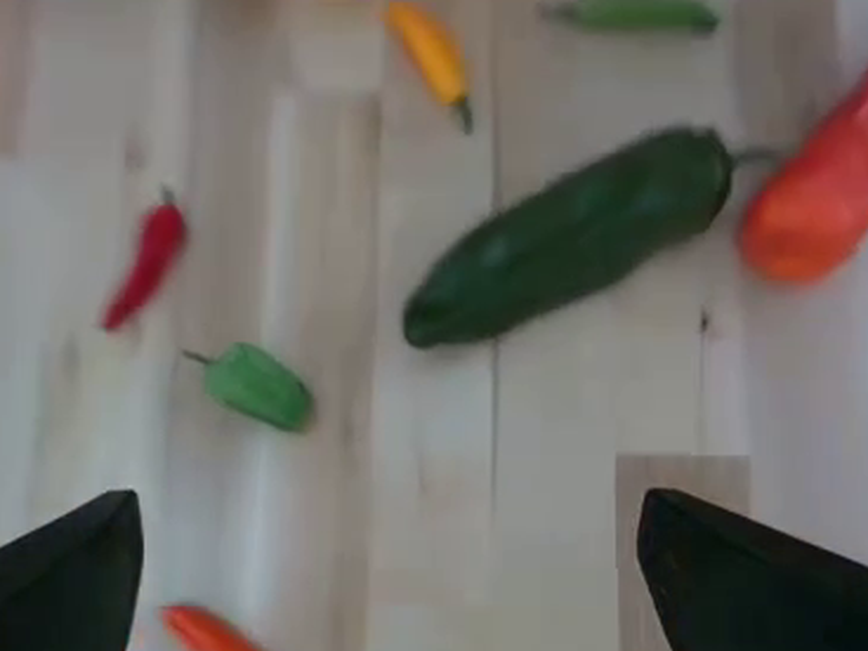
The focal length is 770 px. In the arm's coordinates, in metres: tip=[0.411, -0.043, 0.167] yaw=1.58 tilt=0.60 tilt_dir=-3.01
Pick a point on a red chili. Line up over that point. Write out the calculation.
Red chili: at (149, 253)
Going straight down, the gripper lands at: (391, 564)
Error right in the picture ≈ -0.091 m
Error up in the picture ≈ 0.118 m
Picture right, in the arm's axes = (cos(yaw), sin(yaw)) = (cos(1.58), sin(1.58)) = (-0.009, 1.000)
Picture up, in the arm's axes = (-sin(yaw), cos(yaw)) = (-1.000, -0.009)
Move = error right × picture right + error up × picture up = -0.091 × (-0.009, 1.000) + 0.118 × (-1.000, -0.009) = (-0.117, -0.092) m
Target = tip + move = (0.411, -0.043) + (-0.117, -0.092) = (0.294, -0.135) m
Distance to move = √((-0.117)² + (-0.092)²) = 0.149 m
Lined up to begin with (within 0.02 m)? 0.149 ≥ 0.02, so no
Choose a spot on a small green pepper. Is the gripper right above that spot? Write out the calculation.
Small green pepper: at (255, 388)
Going straight down, the gripper lands at: (391, 564)
Error right in the picture ≈ -0.046 m
Error up in the picture ≈ 0.060 m
Picture right, in the arm's axes = (cos(yaw), sin(yaw)) = (cos(1.58), sin(1.58)) = (-0.009, 1.000)
Picture up, in the arm's axes = (-sin(yaw), cos(yaw)) = (-1.000, -0.009)
Move = error right × picture right + error up × picture up = -0.046 × (-0.009, 1.000) + 0.060 × (-1.000, -0.009) = (-0.060, -0.047) m
Target = tip + move = (0.411, -0.043) + (-0.060, -0.047) = (0.351, -0.090) m
Distance to move = √((-0.060)² + (-0.047)²) = 0.076 m
Lined up (within 0.02 m)? 0.076 ≥ 0.02, so no
